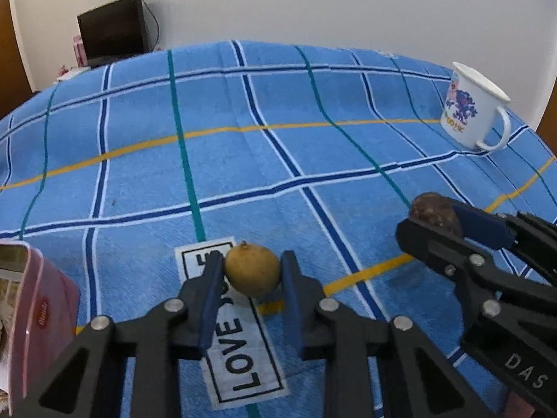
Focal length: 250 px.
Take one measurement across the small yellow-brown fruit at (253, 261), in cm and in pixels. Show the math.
True size ≈ 2.6 cm
Opposite edges: (245, 295), (258, 244)
Size in pixels = sqrt((258 - 245)^2 + (295 - 244)^2) = 53 px
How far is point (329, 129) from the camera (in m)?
0.238
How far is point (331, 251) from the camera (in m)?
0.141
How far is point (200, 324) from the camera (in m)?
0.073
